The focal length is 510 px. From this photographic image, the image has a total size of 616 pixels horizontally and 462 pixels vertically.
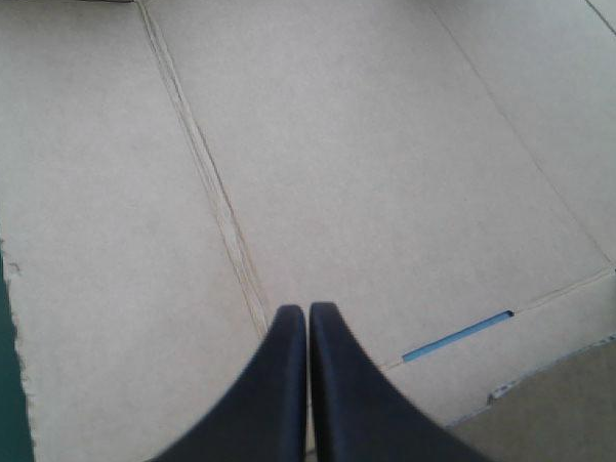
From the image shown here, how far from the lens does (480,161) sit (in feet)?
1.03

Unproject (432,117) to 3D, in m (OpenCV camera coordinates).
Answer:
(0.081, -0.075, 0.330)

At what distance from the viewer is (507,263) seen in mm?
288

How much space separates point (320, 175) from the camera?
311 mm

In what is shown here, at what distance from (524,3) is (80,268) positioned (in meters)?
0.36

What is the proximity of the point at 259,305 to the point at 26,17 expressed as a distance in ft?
0.93

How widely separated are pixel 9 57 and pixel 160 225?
0.18m

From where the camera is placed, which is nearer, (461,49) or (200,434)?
(200,434)

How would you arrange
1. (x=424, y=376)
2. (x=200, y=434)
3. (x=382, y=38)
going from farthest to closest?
(x=382, y=38) > (x=424, y=376) > (x=200, y=434)

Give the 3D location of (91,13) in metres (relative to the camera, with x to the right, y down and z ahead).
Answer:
(-0.160, -0.162, 0.371)

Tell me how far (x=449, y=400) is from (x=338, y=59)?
23.0cm

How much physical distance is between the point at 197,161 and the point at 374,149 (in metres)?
0.11

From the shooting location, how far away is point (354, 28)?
1.199ft

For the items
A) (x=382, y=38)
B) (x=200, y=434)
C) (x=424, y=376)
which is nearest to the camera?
(x=200, y=434)

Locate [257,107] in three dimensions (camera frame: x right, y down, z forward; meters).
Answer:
(-0.033, -0.083, 0.333)

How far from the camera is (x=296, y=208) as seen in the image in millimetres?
302

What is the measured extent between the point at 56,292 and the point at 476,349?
22.5 centimetres

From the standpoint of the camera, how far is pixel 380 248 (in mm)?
291

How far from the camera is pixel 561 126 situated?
32.7 cm

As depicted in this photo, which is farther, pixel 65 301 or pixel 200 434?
pixel 65 301

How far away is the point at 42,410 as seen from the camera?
0.25 meters

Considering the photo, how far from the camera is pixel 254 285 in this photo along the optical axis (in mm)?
281
